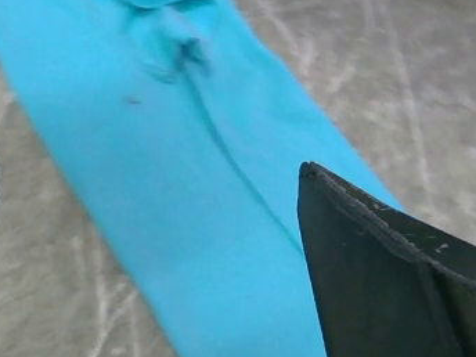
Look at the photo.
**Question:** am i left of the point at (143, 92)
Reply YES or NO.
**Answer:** NO

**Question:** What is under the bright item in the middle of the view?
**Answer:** A mottled grey-brown surface.

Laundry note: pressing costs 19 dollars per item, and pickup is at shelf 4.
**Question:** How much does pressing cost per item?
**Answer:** 19 dollars

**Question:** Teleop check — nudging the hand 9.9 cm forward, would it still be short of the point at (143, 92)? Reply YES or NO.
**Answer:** YES

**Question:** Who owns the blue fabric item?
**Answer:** Can't tell from the photo.

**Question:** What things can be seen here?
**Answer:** Blue fabric-like item, mottled surface, black gripper part.

